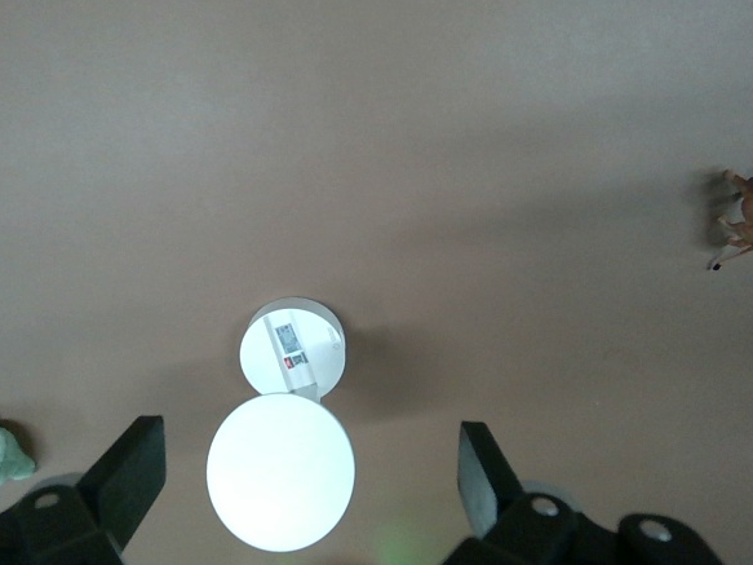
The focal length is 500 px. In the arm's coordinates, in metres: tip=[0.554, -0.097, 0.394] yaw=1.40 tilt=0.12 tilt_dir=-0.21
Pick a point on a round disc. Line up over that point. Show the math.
Round disc: at (280, 469)
Spot straight below the gripper: (335, 243)
Gap right in the image ≈ -0.043 m
Gap up in the image ≈ -0.143 m
Image right, in the arm's axes = (cos(yaw), sin(yaw)) = (cos(1.40), sin(1.40)) = (0.170, 0.985)
Image up, in the arm's axes = (-sin(yaw), cos(yaw)) = (-0.985, 0.170)
Move = gap right · image right + gap up · image up = -0.043 · (0.170, 0.985) + (-0.143) · (-0.985, 0.170) = (0.134, -0.067) m
Goal = tip + move = (0.554, -0.097) + (0.134, -0.067) = (0.688, -0.164) m
Length of the move = √(0.134² + (-0.067)²) = 0.150 m
Lined up before moving (within 0.02 m)? 0.150 ≥ 0.02, so no
